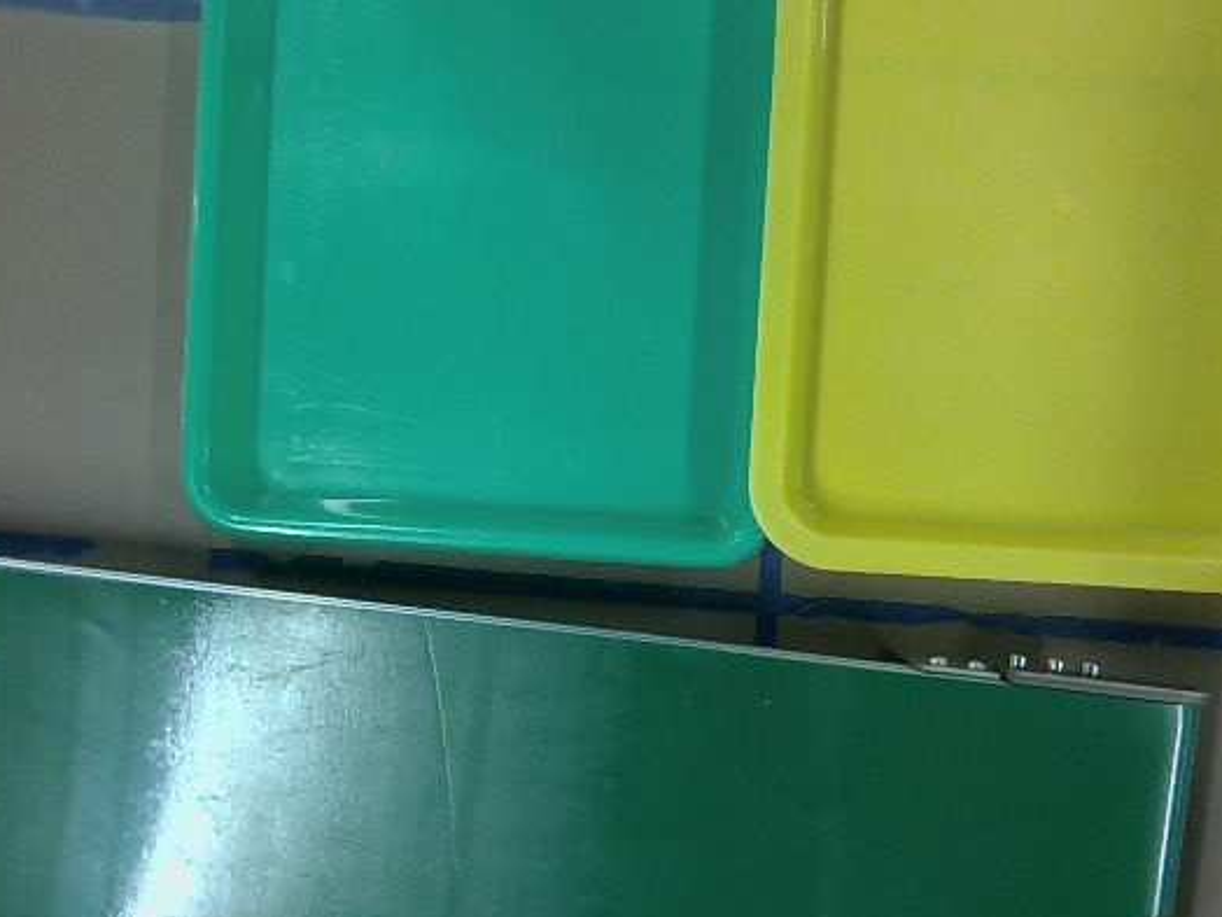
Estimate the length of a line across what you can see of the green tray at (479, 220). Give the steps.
Real size: about 23.8 cm
Edge pixels: (191, 267), (757, 283)
Size in pixels = sqrt((757 - 191)^2 + (283 - 267)^2) = 566 px
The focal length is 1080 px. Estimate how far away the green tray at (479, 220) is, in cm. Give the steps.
Depth = focal length * real size / size in pixels = 1080 * 23.8 / 566 = 45.4 cm
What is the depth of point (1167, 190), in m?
0.479
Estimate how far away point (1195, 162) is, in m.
0.478
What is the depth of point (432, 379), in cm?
47.7
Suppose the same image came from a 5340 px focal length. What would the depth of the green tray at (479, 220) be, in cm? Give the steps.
Depth = focal length * real size / size in pixels = 5340 * 23.8 / 566 = 224.5 cm
